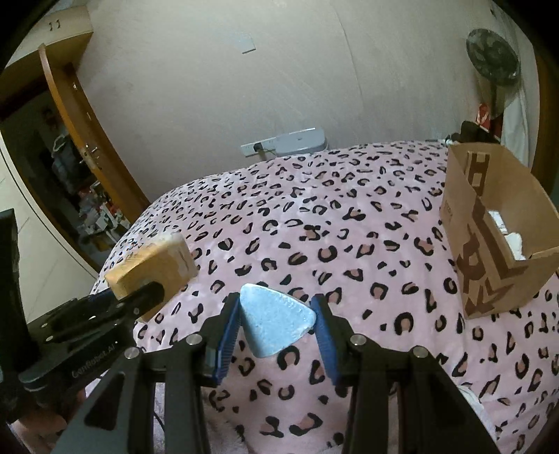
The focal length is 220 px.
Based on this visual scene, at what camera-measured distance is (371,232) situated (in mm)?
369

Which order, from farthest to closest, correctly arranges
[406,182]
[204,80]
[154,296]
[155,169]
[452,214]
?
[155,169] > [204,80] > [406,182] > [452,214] > [154,296]

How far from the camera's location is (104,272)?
22.79 inches

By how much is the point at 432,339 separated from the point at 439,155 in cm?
54.9

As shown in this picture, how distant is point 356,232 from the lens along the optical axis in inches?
14.91

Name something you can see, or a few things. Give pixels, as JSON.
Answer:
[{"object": "open brown paper bag", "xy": [488, 231]}, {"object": "standing fan", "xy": [493, 59]}]

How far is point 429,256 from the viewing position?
0.29 metres

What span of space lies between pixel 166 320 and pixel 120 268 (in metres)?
0.28

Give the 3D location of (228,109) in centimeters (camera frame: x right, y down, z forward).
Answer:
(-29.1, -82.8, 114.3)

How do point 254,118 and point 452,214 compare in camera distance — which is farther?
point 254,118

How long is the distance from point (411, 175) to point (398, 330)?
0.39 metres

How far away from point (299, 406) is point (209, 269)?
0.31m

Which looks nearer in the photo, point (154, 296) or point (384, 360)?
point (384, 360)

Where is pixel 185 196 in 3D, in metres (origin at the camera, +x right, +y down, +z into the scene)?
(-0.343, -0.175, 0.766)

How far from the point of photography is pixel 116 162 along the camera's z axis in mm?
1446

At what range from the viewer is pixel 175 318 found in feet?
1.21

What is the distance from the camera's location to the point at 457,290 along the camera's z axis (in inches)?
9.22

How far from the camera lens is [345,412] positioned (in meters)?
0.20
